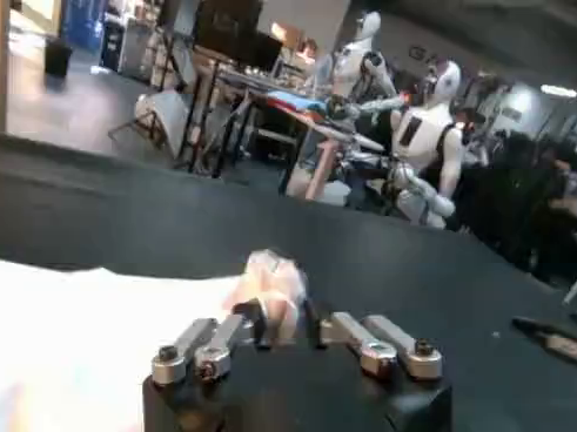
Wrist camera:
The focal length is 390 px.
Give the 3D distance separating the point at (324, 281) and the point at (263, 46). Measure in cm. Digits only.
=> 435.6
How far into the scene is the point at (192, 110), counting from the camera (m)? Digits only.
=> 3.410
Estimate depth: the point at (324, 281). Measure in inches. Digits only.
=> 18.3
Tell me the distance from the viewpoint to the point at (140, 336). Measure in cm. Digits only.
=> 27.4
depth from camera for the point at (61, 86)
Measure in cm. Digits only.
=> 416.5
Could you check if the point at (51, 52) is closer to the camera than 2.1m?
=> nope
